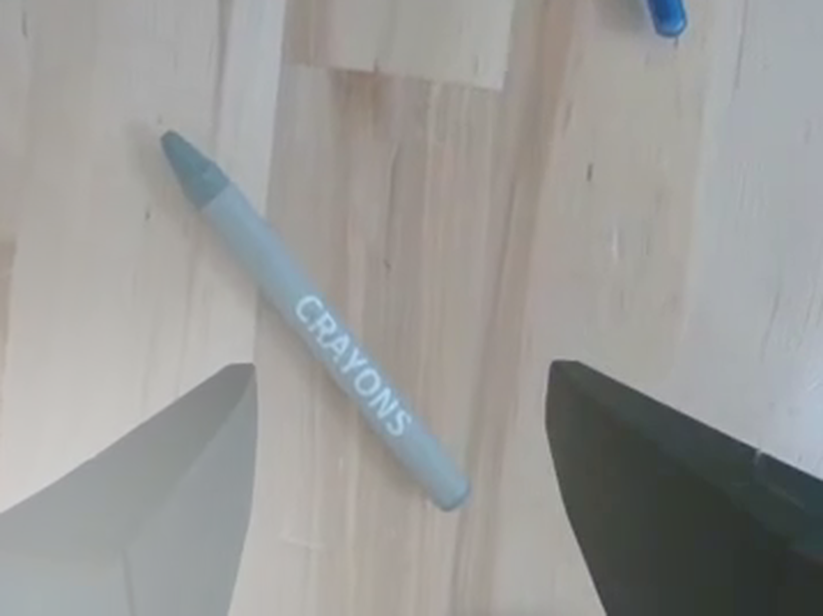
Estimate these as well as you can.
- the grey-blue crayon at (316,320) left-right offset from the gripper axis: Left by 0.6 in
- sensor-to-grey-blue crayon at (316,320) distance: 5.5 in
